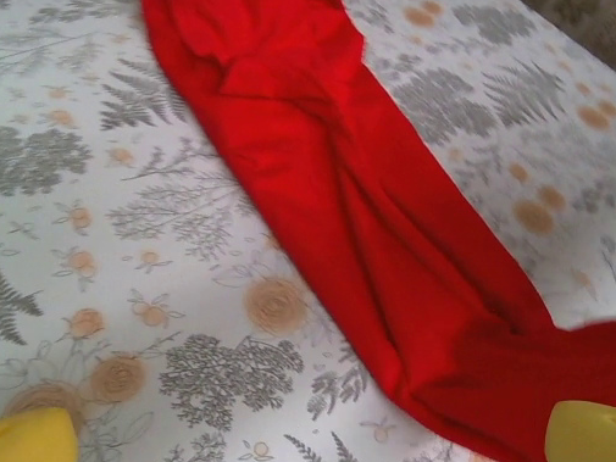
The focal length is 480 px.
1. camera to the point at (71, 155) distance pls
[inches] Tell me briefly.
In this image, the depth of the point at (71, 155) is roughly 13.5 in.
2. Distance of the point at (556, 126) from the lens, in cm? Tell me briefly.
The camera is separated from the point at (556, 126) by 52.9 cm.
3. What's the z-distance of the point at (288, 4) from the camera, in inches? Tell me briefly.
The point at (288, 4) is at a depth of 17.8 in.
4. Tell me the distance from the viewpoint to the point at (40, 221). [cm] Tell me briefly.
Relative to the camera, the point at (40, 221) sits at a depth of 30.7 cm.
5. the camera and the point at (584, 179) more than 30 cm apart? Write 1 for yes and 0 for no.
1
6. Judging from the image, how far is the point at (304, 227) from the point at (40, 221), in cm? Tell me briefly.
The distance of the point at (304, 227) from the point at (40, 221) is about 17.6 cm.
